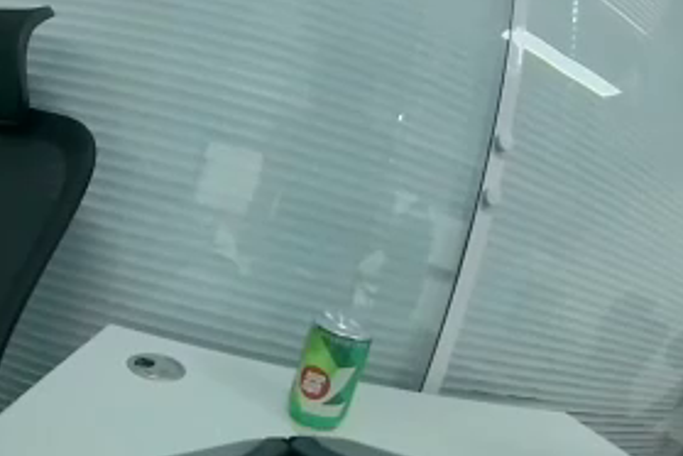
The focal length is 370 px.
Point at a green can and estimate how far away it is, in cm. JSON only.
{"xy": [336, 346], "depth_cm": 34.7}
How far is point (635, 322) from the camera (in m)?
0.657
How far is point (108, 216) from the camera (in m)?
0.524
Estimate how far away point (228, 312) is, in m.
0.562
